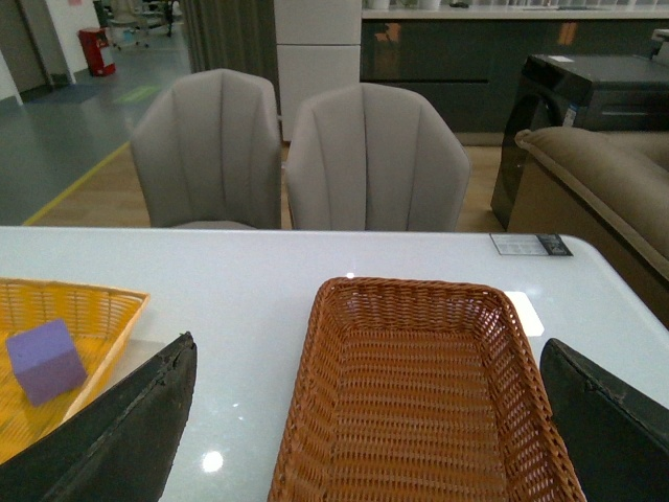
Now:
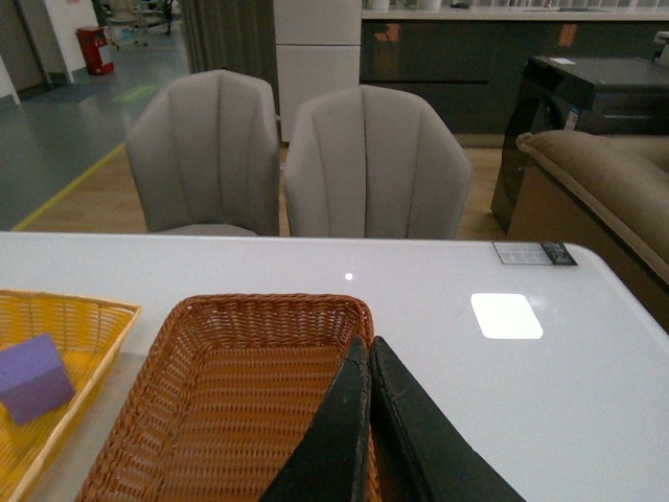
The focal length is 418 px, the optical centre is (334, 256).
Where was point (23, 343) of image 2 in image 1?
[38, 328]
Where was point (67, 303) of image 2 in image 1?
[78, 292]
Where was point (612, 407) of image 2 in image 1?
hidden
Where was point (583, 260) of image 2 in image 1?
[578, 251]
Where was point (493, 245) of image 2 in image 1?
[491, 237]
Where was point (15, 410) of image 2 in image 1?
[31, 391]
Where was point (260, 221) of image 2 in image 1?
[262, 218]
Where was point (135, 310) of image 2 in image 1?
[144, 297]
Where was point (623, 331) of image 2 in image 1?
[617, 318]
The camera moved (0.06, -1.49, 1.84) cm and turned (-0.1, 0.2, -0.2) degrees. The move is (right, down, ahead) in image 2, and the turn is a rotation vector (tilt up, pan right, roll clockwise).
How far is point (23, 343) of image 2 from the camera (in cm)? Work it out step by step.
Match in image 1: (38, 328)
Lens distortion: small
With the camera's turn undone = (38, 328) rotated by (0.1, -0.2, 0.2) degrees = (36, 326)
Disparity in y = 326 − 343 = -17 px
Pixels from centre = 326 − 256 = 70 px
Depth = (focal length × move down − pixels from centre × move ahead) / disparity = (418 × (-1.49) − 70 × 1.84) / (-17) = (-622.82 − 128.8) / (-17) = -751.62 / (-17) = 44.2 cm
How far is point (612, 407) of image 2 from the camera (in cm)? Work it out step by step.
Match in image 1: hidden, so can't triangulate
Depth by eye ≈ 50.5 cm
